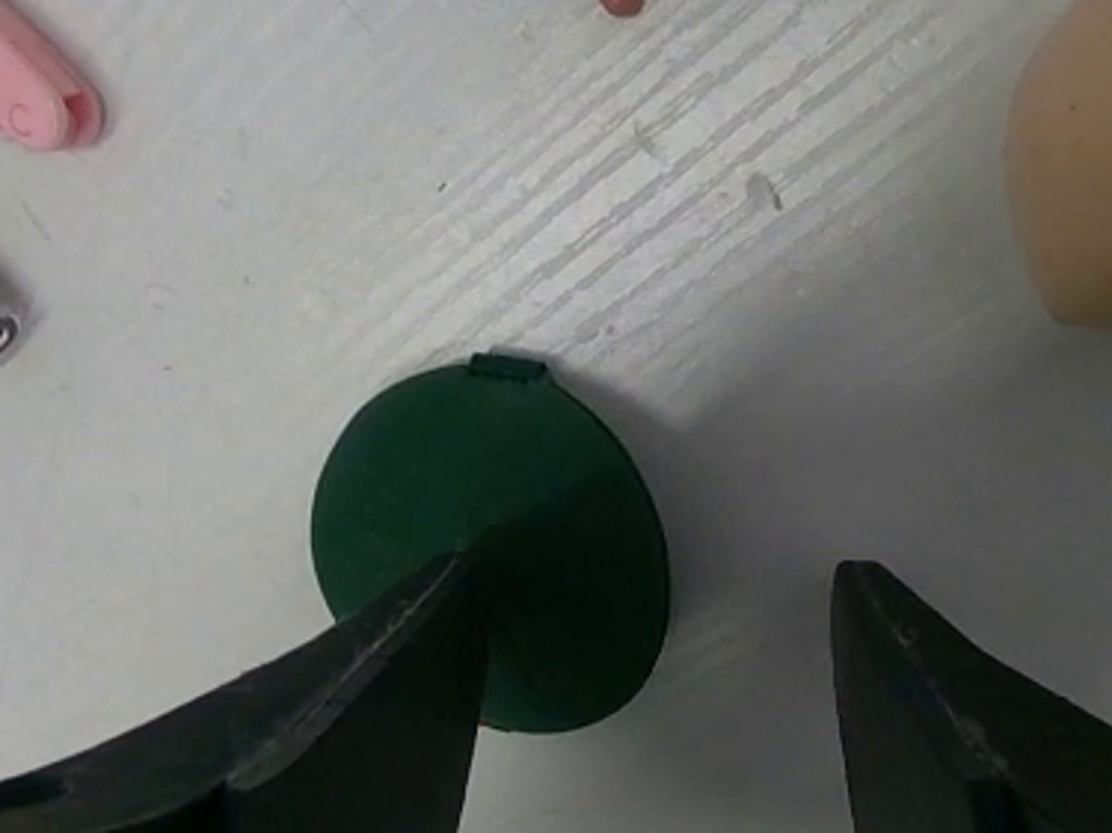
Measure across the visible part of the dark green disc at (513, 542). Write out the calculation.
Physical span: about 5.1 cm
Endpoints: (349, 427), (659, 646)
Span in pixels = sqrt((659 - 349)^2 + (646 - 427)^2) = 380 px
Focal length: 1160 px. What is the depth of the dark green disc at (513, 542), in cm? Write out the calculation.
Depth = focal length * physical span / span in pixels = 1160 * 5.1 / 380 = 15.6 cm
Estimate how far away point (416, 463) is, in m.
0.15
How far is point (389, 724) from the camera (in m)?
0.11
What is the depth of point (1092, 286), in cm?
11.3
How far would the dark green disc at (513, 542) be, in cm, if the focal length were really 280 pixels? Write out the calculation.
Depth = focal length * physical span / span in pixels = 280 * 5.1 / 380 = 3.8 cm
